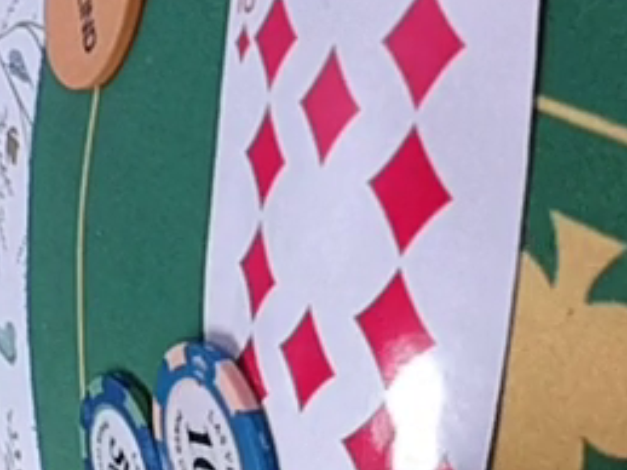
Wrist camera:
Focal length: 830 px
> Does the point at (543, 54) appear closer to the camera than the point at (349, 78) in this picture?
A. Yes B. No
A
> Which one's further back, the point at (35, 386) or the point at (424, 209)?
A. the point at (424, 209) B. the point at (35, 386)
B
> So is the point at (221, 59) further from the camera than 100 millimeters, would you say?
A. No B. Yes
B
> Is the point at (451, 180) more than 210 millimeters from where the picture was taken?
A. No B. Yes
A
